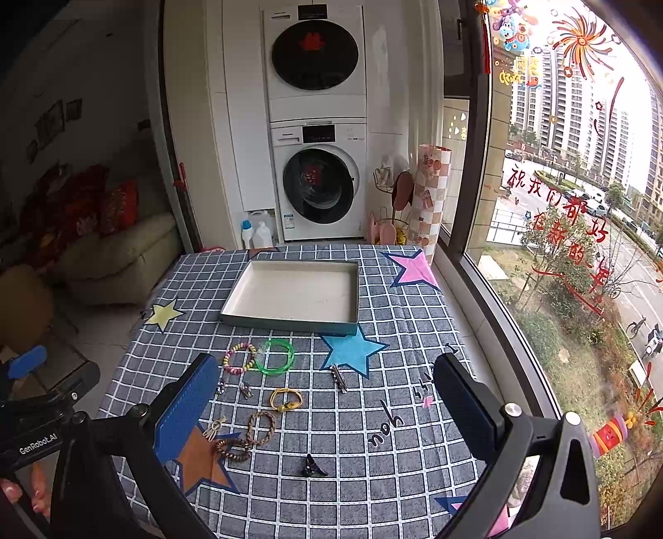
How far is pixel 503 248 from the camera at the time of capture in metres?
1.005

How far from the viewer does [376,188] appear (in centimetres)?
158.0

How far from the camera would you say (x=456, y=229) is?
51.94 inches

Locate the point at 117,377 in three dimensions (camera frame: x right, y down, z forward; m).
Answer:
(-0.459, 0.211, 0.398)

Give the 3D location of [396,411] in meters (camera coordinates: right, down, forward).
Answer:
(0.116, 0.208, 0.364)

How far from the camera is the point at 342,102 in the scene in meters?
1.224

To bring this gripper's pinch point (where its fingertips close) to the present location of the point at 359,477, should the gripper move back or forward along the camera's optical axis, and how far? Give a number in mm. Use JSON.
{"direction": "forward", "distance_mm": 155}

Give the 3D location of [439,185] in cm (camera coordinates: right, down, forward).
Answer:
(55.8, -47.1, 108.6)

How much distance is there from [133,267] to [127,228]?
14.75 inches

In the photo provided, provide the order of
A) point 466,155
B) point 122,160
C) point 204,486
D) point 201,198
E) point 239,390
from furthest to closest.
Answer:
point 122,160
point 201,198
point 466,155
point 239,390
point 204,486

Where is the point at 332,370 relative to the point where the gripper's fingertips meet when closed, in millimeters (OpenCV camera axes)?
(13, 118, 304)

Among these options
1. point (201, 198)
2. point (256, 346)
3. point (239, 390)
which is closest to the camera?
point (239, 390)

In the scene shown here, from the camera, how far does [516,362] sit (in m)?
0.788

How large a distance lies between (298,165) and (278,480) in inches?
60.57

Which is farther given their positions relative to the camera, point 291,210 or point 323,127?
point 291,210

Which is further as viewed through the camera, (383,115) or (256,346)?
(383,115)

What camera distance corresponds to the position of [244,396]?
0.394 metres

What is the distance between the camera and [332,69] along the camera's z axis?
1075mm

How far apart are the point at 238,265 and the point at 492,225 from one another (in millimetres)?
1176

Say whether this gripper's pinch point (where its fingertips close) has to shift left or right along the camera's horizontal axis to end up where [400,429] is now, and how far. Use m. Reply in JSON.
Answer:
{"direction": "right", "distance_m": 0.118}

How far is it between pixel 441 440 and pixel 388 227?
1359 millimetres

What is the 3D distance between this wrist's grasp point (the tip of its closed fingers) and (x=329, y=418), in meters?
0.295

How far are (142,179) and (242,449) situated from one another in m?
1.857

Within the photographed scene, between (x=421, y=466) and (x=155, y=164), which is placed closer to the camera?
(x=421, y=466)

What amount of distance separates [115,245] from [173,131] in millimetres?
703

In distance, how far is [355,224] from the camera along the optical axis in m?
1.761

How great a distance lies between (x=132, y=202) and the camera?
4.399 feet
